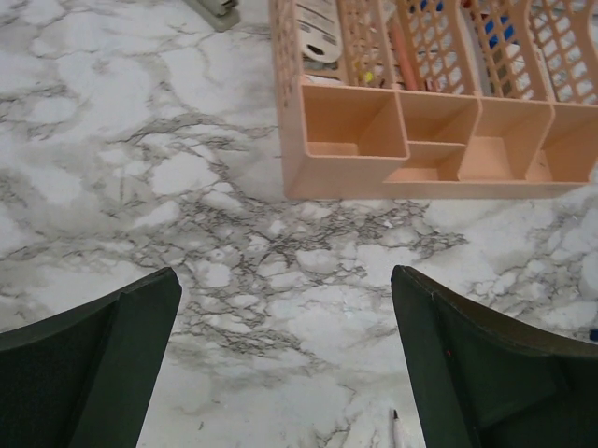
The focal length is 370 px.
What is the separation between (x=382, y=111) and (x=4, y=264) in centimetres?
33.0

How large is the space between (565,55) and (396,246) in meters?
0.30

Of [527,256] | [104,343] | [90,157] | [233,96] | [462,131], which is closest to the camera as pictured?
[104,343]

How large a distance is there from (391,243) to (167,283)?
0.26 metres

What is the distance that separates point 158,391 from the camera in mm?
279

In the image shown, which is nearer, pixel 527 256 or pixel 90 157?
pixel 90 157

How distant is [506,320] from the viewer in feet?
0.29

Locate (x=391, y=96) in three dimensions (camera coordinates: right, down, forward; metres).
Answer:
(0.074, -0.111, 0.305)

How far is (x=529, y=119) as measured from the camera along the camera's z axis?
1.181 feet

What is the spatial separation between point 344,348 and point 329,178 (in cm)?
14.8

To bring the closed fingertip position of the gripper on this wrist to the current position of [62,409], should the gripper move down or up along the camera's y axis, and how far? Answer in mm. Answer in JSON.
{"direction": "down", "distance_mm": 20}

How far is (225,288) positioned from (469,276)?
0.24 meters

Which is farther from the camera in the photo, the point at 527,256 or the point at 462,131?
the point at 527,256

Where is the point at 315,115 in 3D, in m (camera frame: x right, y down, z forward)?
(0.011, -0.100, 0.320)

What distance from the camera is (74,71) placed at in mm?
337

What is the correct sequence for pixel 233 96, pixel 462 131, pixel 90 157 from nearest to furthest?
pixel 90 157
pixel 462 131
pixel 233 96

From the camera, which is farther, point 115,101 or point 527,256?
point 527,256

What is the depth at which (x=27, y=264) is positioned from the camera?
0.930 feet

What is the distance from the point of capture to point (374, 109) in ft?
1.06

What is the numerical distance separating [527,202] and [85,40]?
492mm

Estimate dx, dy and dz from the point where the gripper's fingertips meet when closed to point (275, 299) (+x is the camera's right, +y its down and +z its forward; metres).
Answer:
(-0.017, 0.043, 0.170)

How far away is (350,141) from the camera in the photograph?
0.37 meters

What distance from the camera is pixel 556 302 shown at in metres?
0.38

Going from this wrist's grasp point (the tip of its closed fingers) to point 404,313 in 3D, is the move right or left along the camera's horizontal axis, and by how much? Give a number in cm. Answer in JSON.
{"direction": "right", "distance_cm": 4.4}

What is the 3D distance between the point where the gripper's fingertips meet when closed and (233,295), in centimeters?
17.5

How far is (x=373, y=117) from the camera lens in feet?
1.09

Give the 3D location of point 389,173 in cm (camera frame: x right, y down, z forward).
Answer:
(7.3, -4.7, 30.7)
